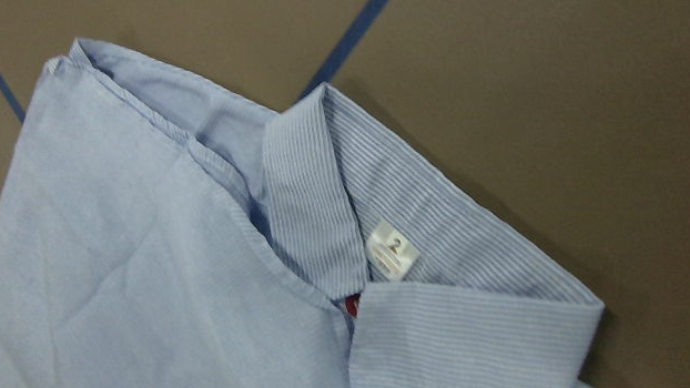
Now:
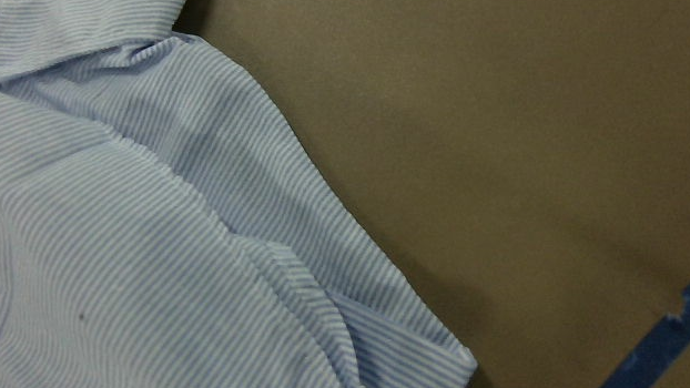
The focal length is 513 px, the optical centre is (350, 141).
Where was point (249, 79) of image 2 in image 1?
out of view
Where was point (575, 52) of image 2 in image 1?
out of view
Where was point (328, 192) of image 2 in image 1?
out of view
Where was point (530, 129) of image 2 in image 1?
out of view
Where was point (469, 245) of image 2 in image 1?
out of view
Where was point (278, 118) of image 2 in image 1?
out of view
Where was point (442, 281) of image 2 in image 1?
out of view
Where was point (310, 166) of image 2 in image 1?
out of view
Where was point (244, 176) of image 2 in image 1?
out of view
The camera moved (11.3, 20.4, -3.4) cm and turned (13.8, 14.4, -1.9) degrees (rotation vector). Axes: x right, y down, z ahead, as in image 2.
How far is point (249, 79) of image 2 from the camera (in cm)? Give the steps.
In image 1: out of view, so can't triangulate
Depth by eye: about 21.4 cm
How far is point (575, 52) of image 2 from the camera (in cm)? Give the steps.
In image 1: out of view, so can't triangulate
Depth by eye: about 18.4 cm
